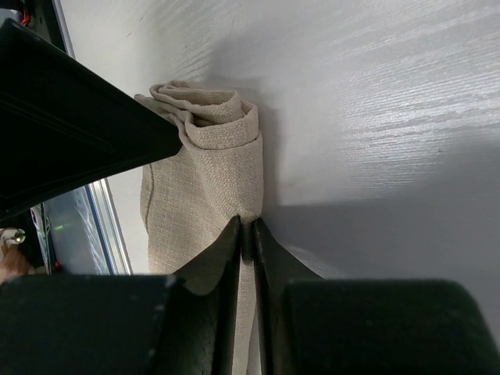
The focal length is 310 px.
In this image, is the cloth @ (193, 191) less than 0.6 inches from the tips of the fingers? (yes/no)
No
